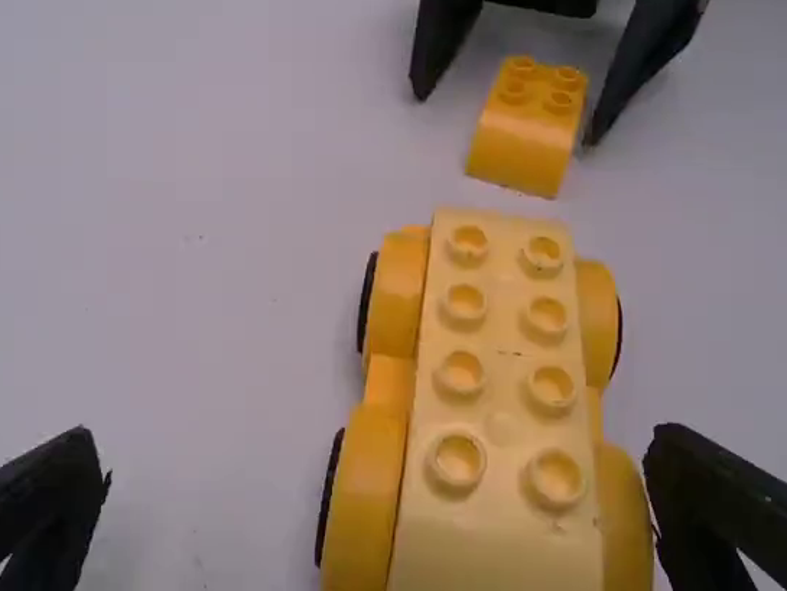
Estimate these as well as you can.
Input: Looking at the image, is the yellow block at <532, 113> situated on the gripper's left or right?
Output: right
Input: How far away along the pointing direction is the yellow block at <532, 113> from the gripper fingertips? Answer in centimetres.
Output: 12.2 centimeters
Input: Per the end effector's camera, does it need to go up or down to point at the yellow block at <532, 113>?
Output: up
